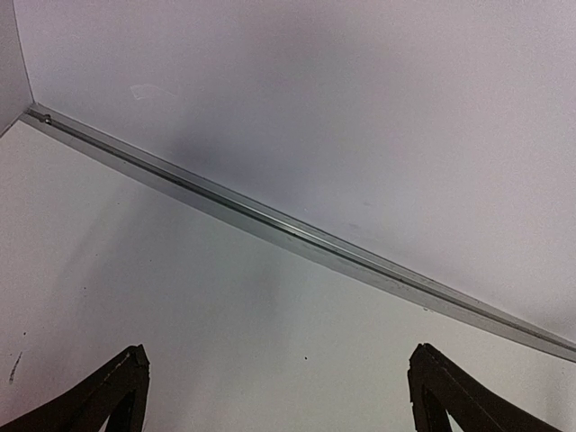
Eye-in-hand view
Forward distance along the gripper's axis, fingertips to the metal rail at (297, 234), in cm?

Approximately 19.8 centimeters.

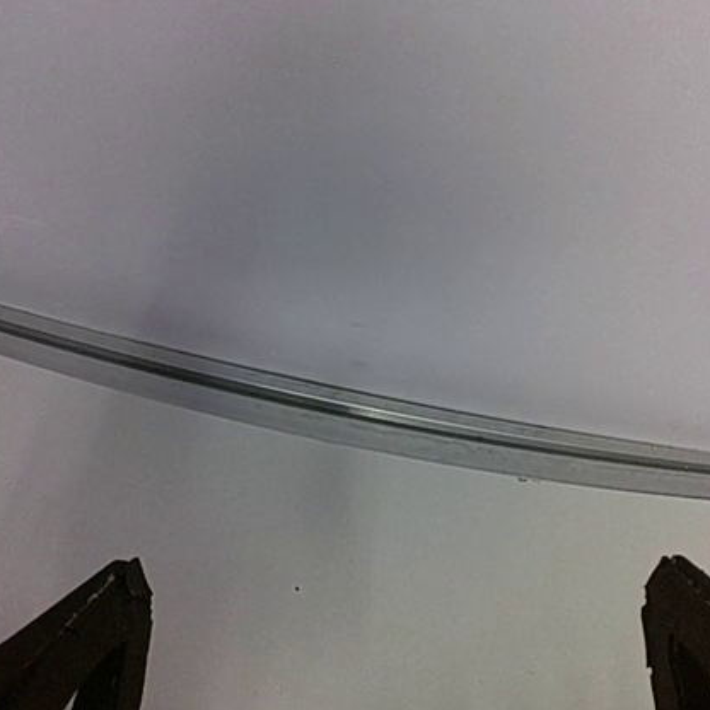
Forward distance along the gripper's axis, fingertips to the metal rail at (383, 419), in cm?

Approximately 22.3 centimeters.

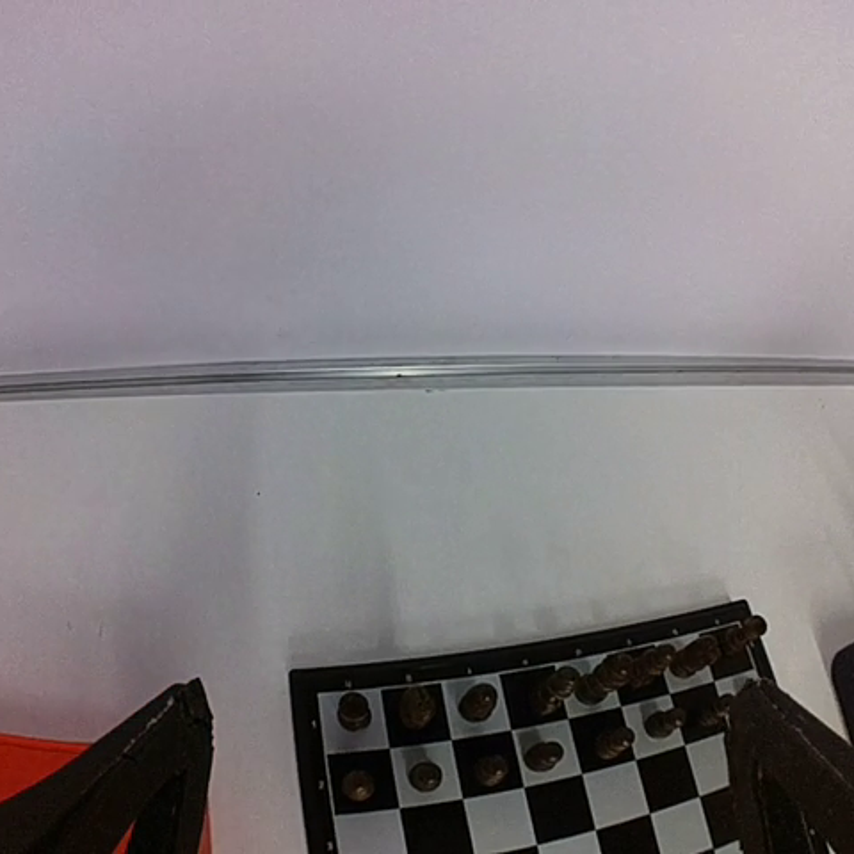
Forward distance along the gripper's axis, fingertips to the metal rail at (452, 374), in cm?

Approximately 37.8 centimeters.

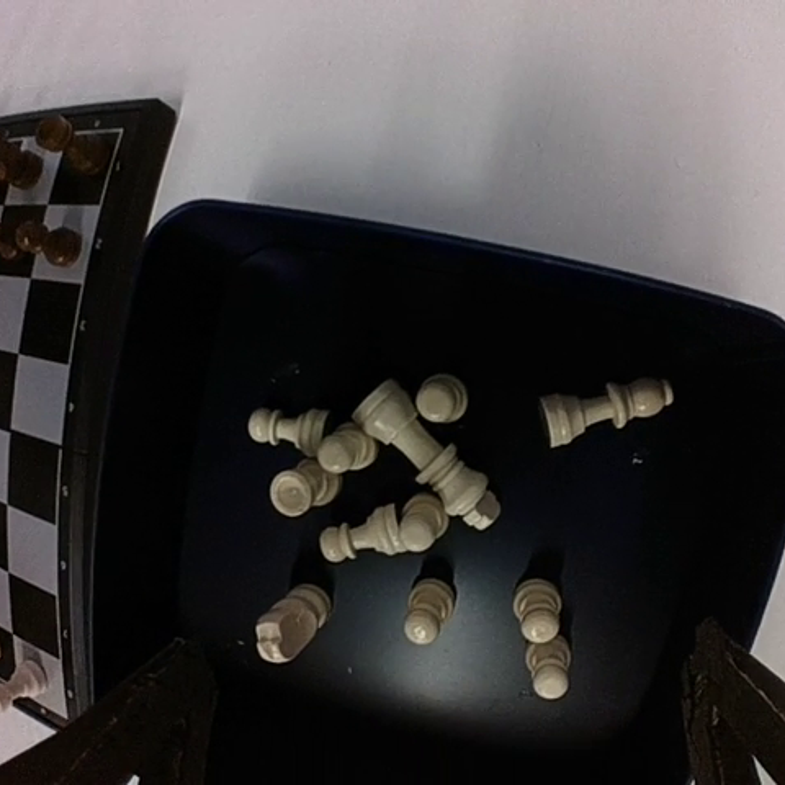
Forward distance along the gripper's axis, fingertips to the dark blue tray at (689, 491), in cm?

Approximately 8.0 centimeters.

